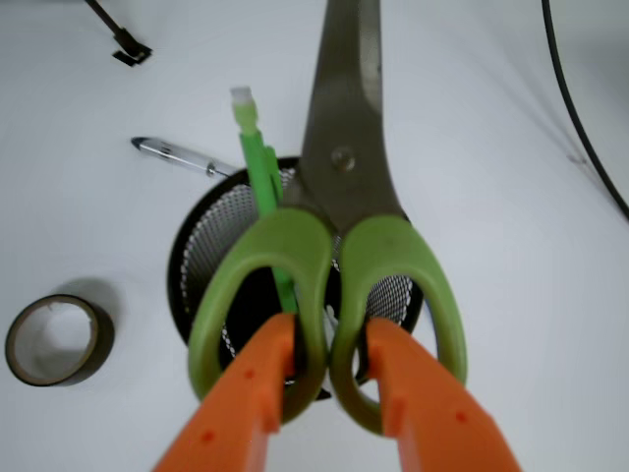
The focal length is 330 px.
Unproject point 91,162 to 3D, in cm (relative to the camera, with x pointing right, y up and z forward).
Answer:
(-16.4, 5.6, 23.6)

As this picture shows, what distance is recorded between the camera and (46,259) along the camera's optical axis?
0.676 feet

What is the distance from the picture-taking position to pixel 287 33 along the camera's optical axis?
0.309 meters

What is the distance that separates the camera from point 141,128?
0.252 m

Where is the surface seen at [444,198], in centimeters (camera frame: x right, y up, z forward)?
(9.5, 3.5, 26.7)

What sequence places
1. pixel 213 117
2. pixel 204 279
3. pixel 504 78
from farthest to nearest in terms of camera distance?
pixel 504 78
pixel 213 117
pixel 204 279

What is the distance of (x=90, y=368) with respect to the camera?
0.585 ft

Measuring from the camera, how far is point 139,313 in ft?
0.659

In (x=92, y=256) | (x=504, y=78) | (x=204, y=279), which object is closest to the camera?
(x=204, y=279)

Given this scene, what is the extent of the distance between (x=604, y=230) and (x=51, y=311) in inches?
15.41

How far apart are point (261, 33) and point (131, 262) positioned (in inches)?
9.12

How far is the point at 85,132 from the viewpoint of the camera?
24.5 centimetres

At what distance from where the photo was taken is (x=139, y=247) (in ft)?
0.709

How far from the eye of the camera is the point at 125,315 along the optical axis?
0.199 metres

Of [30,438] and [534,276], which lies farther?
[534,276]

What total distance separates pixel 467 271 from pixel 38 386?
263 mm

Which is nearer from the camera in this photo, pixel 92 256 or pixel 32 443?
pixel 32 443

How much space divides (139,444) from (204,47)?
0.298 m

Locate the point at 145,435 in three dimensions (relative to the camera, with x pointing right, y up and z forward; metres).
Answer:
(-0.095, -0.102, 0.178)

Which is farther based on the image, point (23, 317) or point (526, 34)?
point (526, 34)

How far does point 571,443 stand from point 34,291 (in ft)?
1.107

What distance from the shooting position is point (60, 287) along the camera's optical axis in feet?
0.658

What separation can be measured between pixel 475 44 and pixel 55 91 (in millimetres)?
384
